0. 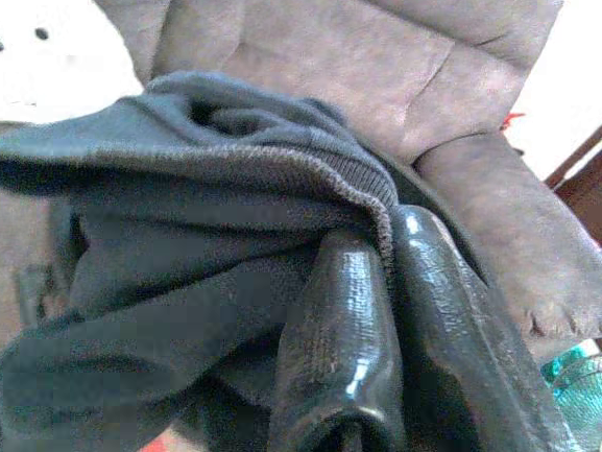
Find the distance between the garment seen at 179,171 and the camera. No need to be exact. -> 96 mm
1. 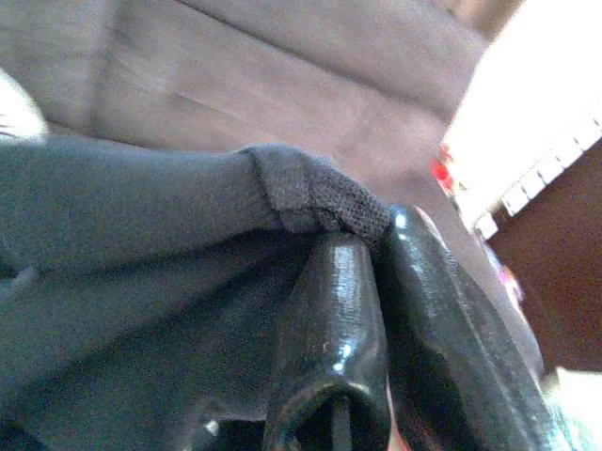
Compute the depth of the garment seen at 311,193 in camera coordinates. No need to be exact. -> 77 mm
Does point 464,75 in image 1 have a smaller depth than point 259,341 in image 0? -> Nope
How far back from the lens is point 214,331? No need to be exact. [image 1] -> 93 mm
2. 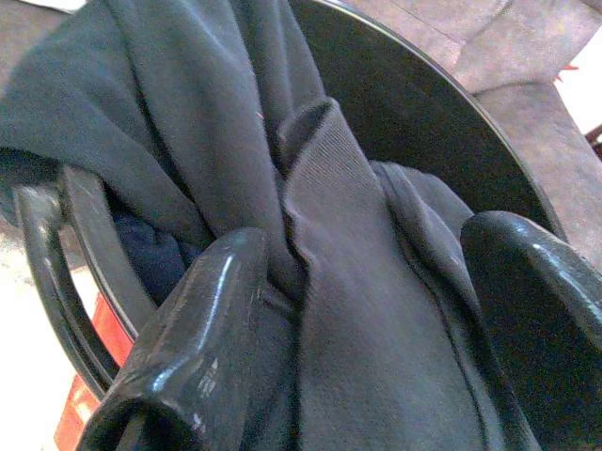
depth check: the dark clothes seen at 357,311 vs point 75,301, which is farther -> The dark clothes seen at 357,311
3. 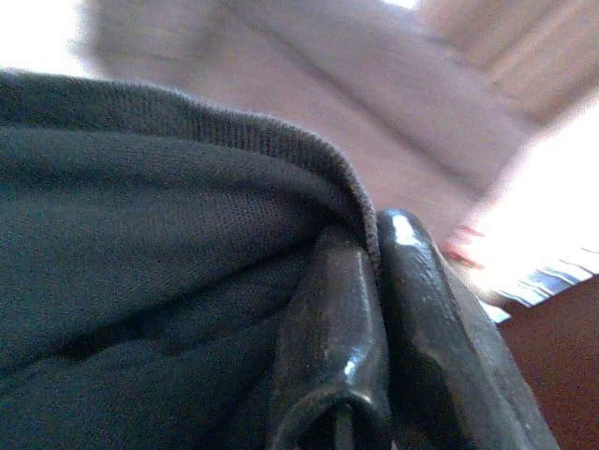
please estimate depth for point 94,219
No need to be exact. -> 83 mm
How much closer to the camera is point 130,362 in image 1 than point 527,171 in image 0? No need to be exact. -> 914 mm
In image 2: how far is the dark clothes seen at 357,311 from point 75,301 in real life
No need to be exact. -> 83 mm
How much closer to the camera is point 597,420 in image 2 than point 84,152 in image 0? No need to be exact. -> 47 mm
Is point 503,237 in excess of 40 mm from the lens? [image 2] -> Yep
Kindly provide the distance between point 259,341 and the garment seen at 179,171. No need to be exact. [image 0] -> 44 mm
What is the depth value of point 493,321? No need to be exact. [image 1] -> 60 mm
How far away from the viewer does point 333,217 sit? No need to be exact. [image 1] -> 78 mm
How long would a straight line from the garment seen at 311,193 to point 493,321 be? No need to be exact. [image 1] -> 39 mm
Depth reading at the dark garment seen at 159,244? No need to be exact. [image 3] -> 83 mm
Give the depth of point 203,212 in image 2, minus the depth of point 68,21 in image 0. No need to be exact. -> -423 mm
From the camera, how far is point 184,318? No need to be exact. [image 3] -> 86 mm
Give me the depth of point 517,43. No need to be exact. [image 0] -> 1019 mm
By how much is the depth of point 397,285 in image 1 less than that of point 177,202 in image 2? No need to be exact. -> 72 mm
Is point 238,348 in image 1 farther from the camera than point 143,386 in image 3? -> Yep
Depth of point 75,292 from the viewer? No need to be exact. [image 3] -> 82 mm
